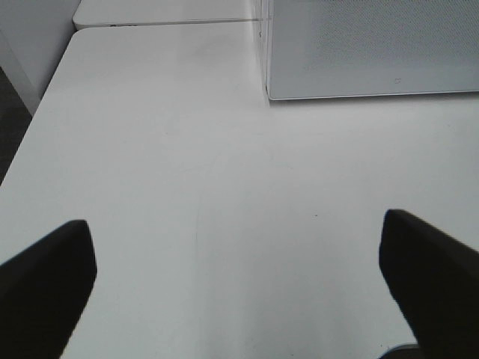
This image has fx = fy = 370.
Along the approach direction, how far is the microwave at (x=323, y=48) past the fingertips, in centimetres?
39.8 centimetres.
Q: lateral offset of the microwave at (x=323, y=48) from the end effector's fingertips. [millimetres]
Right 116 millimetres.
